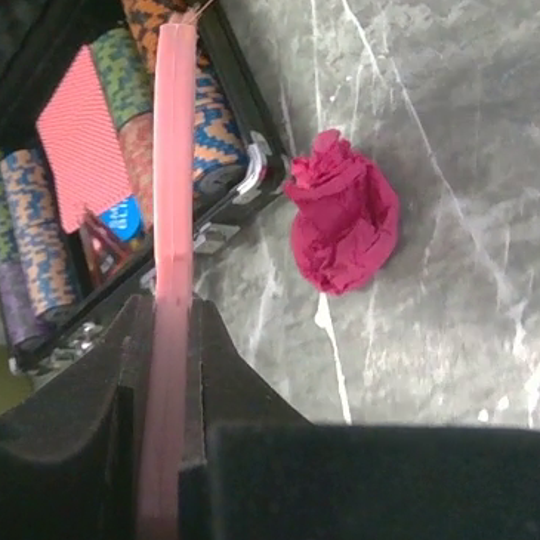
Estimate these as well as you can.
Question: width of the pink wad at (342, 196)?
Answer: 0.058 meters

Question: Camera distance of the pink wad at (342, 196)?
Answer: 0.292 meters

